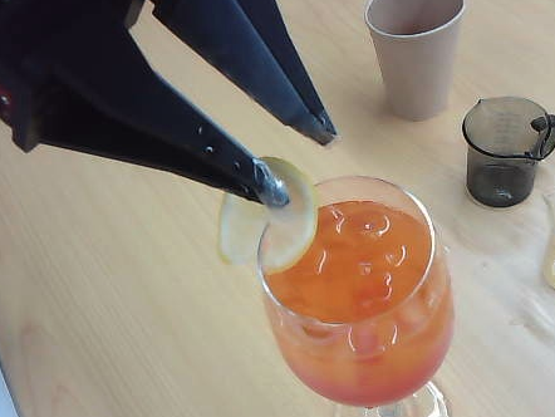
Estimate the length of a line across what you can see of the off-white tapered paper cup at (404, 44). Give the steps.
Actual size ≈ 6.8 cm
Edges: (372, 38), (455, 54)
Size in pixels = sqrt((455 - 372)^2 + (54 - 38)^2) = 85 px
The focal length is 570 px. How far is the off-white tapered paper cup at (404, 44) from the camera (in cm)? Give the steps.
Distance = focal length * actual size / size in pixels = 570 * 6.8 / 85 = 45.6 cm
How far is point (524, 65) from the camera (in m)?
0.52
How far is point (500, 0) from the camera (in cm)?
57.1
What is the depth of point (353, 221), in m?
0.23
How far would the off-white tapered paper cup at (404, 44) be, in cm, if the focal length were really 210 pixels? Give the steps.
Distance = focal length * actual size / size in pixels = 210 * 6.8 / 85 = 16.8 cm
